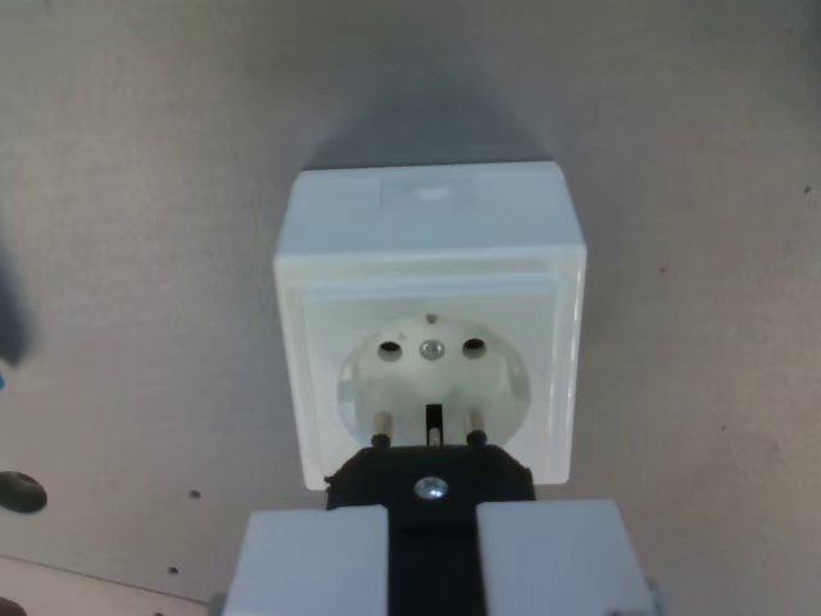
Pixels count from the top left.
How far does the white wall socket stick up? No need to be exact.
~5 cm
